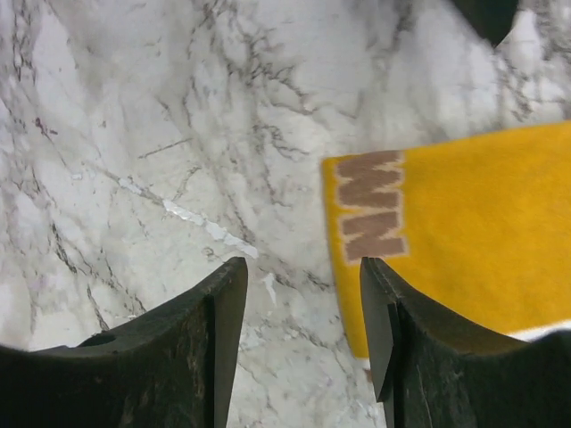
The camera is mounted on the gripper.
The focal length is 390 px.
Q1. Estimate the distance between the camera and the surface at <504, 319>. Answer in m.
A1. 0.21 m

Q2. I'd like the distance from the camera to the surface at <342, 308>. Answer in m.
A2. 0.23 m

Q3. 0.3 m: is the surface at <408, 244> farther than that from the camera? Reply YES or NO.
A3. NO

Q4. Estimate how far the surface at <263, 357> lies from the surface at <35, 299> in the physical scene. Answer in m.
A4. 0.13 m

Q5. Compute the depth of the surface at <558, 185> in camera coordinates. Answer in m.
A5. 0.21 m

